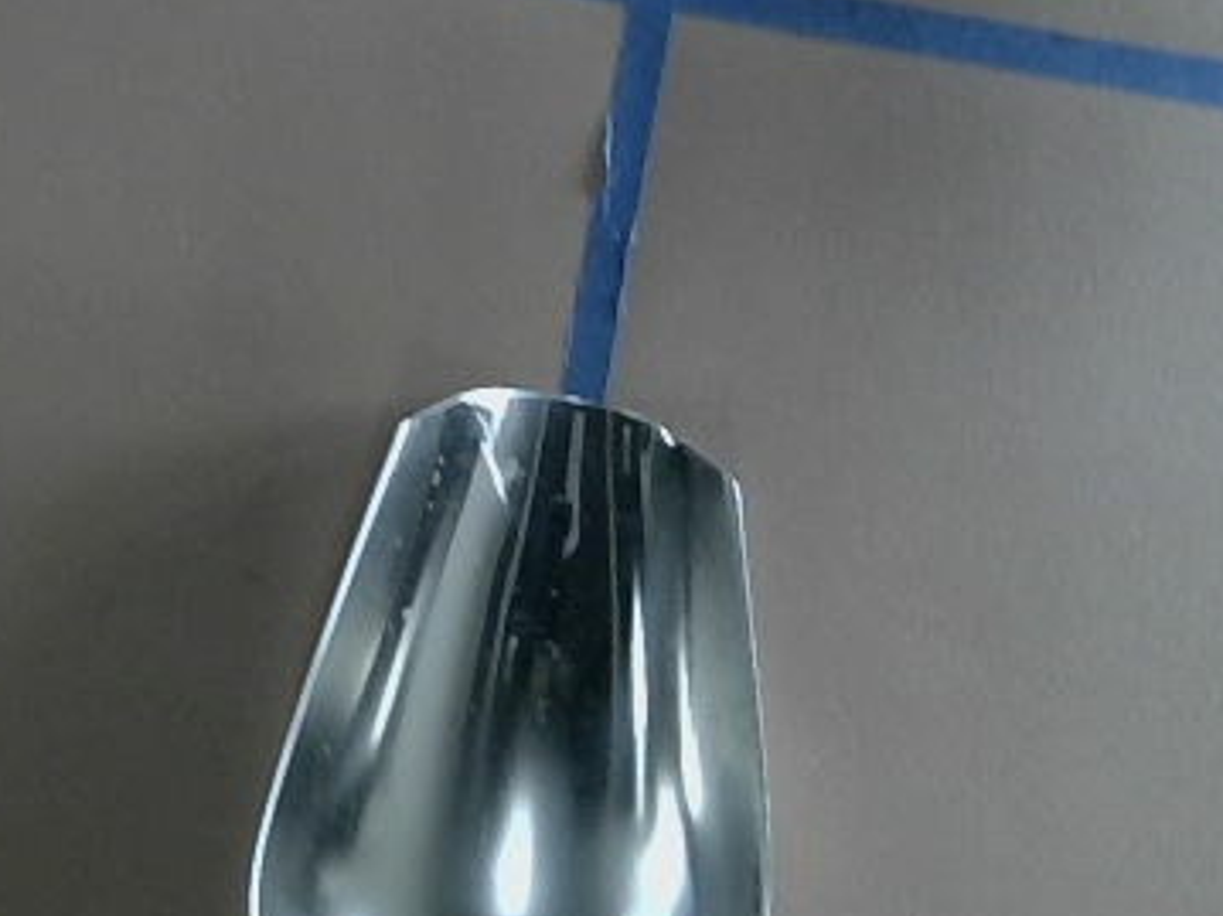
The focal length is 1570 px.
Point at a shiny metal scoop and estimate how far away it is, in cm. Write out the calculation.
Position in the image: (516, 832)
Endpoints: (276, 786), (765, 908)
Span in pixels = √((765 − 276)² + (908 − 786)²) = 504 px
Actual span ≈ 10.0 cm
Depth = focal length × actual span ÷ span in pixels = 1570 × 10.0 ÷ 504 = 31.2 cm
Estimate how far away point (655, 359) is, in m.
0.336
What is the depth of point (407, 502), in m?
0.318
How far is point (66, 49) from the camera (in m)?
0.337
